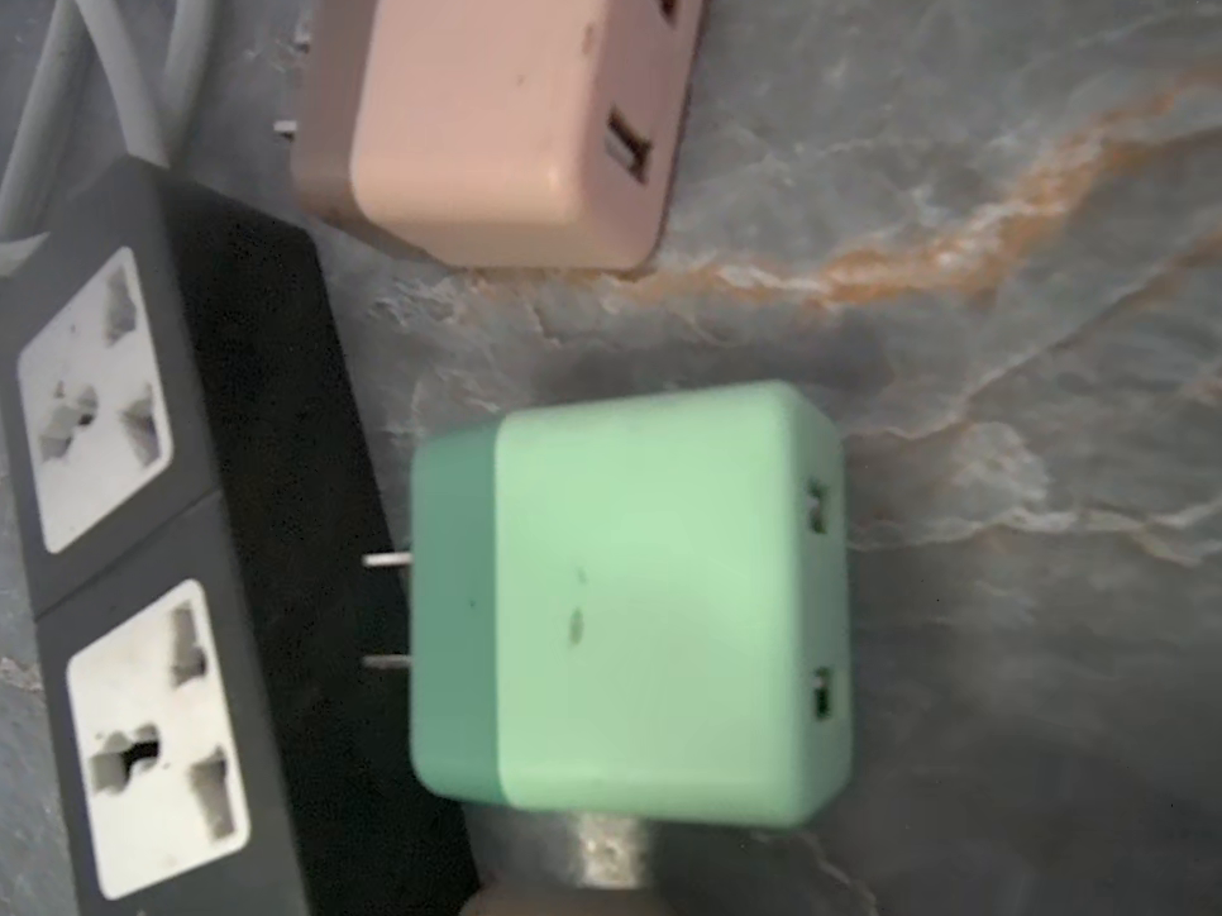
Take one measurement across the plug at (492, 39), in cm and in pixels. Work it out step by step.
True span: about 4.9 cm
Opposite edges: (314, 10), (690, 72)
Apparent span = sqrt((690 - 314)^2 + (72 - 10)^2) = 381 px
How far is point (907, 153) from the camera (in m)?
0.098
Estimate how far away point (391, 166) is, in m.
0.104
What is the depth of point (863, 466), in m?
0.099
